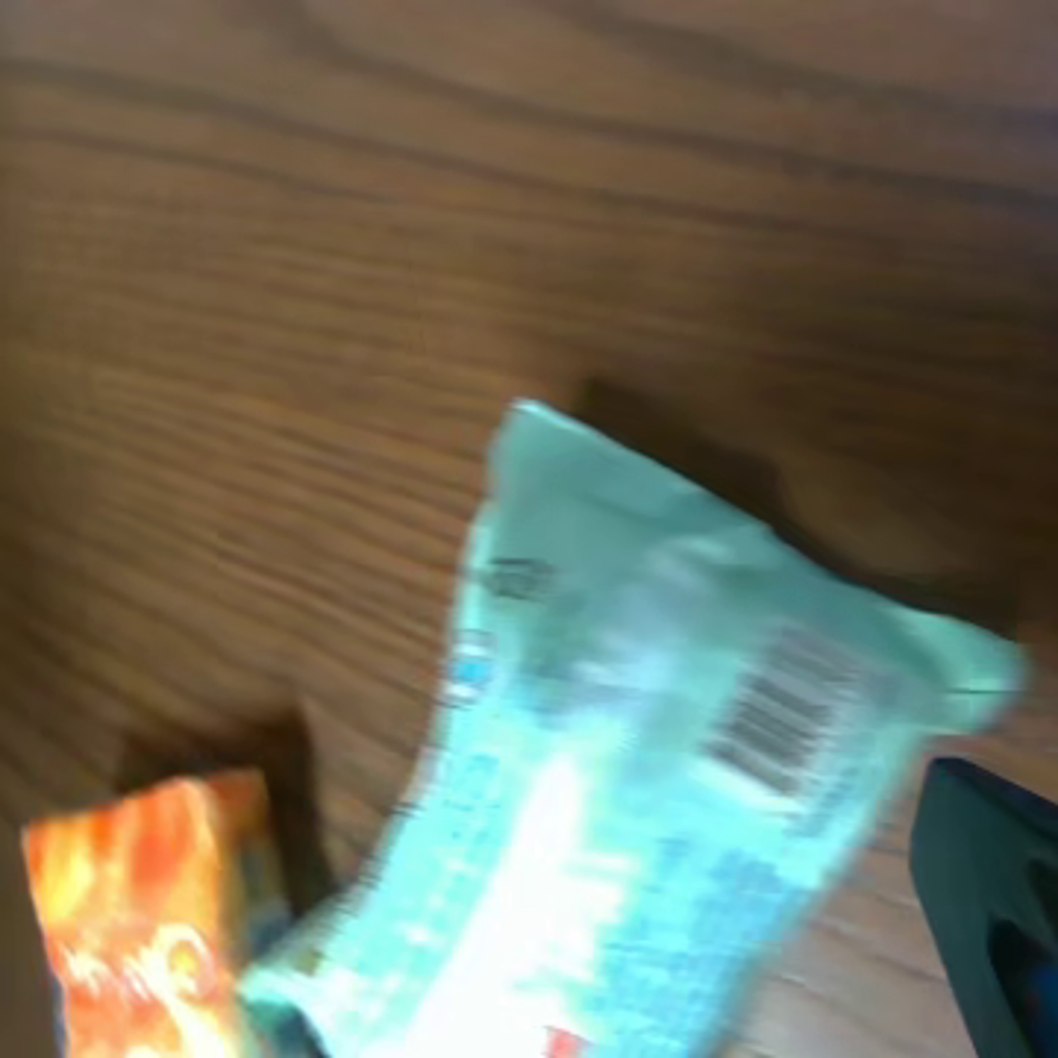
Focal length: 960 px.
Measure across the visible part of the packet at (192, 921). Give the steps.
Physical size ~ 5.2 cm
Edges: (47, 949), (284, 905)
Apparent size = sqrt((284 - 47)**2 + (949 - 905)**2) = 241 px
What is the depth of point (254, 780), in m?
0.201
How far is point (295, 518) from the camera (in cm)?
21.2
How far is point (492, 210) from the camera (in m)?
0.196
